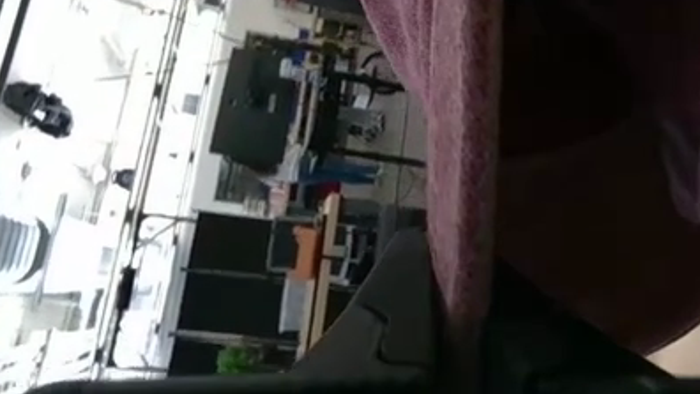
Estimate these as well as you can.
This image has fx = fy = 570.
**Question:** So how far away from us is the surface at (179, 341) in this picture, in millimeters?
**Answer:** 3441 millimeters, roughly.

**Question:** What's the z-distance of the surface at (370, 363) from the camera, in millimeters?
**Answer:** Somewhere near 62 millimeters.

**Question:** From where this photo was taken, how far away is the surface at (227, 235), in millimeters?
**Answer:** The depth is 3473 millimeters.

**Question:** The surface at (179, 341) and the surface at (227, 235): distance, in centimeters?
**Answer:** I get 66 centimeters.

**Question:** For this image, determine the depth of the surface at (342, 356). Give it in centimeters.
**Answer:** It's roughly 6 centimeters from the lens.

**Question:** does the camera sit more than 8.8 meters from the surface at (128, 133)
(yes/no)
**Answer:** no

